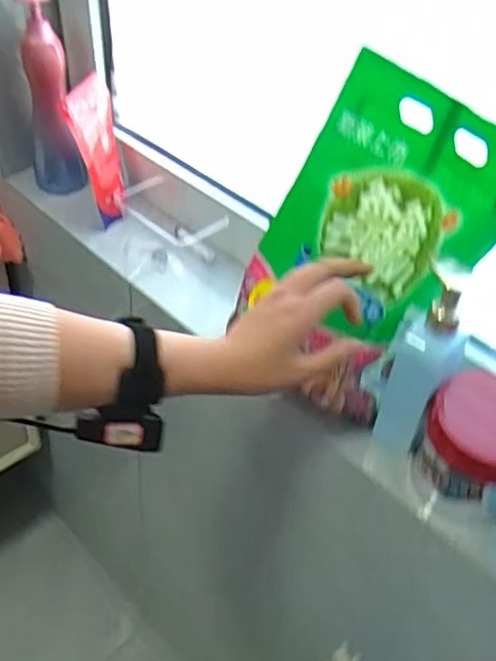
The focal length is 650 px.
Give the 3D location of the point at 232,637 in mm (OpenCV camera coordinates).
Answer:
(-29, 549, 1138)

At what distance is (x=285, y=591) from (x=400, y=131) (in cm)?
75.8

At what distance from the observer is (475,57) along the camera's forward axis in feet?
1.98

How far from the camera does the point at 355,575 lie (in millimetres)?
957

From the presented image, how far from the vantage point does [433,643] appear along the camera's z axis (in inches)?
36.46

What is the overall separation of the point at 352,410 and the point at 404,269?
0.14m

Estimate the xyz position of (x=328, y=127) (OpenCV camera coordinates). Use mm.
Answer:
(73, -183, 599)

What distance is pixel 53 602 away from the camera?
4.283ft

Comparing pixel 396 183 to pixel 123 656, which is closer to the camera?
pixel 396 183

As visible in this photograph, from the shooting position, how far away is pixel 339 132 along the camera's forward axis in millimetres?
593

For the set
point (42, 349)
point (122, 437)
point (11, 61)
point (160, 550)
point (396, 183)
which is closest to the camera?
point (42, 349)

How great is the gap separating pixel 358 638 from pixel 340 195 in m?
0.72

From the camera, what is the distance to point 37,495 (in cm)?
150.4

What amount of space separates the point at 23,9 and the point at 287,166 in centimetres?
39.0

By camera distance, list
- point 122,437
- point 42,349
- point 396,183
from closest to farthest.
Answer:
point 42,349
point 122,437
point 396,183

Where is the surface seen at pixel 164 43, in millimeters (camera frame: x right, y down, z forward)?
(-110, -376, 875)

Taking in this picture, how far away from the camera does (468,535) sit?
56.0cm

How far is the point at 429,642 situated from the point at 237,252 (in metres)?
0.63

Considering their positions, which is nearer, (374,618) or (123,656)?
(374,618)

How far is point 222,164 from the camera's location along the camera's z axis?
105.3 cm

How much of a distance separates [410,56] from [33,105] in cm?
45.5

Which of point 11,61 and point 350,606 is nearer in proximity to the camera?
point 11,61

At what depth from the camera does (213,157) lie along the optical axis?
1.05 meters
